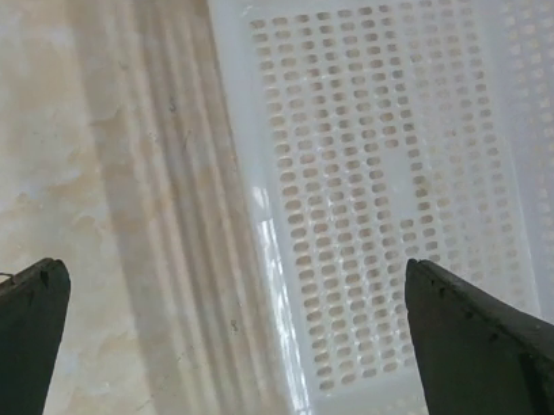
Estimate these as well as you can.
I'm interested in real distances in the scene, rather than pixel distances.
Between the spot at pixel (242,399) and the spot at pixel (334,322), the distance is 8 cm.
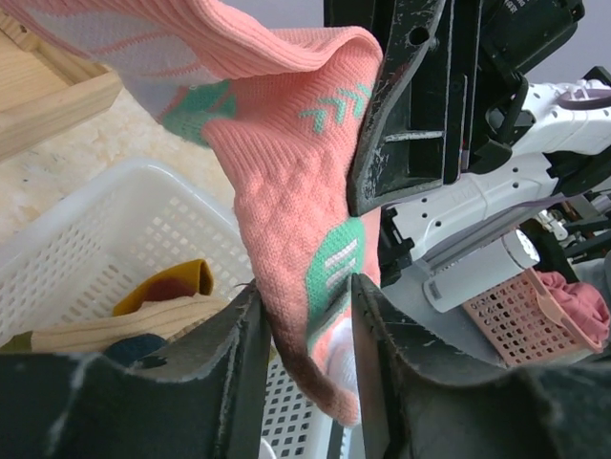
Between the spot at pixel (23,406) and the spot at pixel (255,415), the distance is 7 cm.
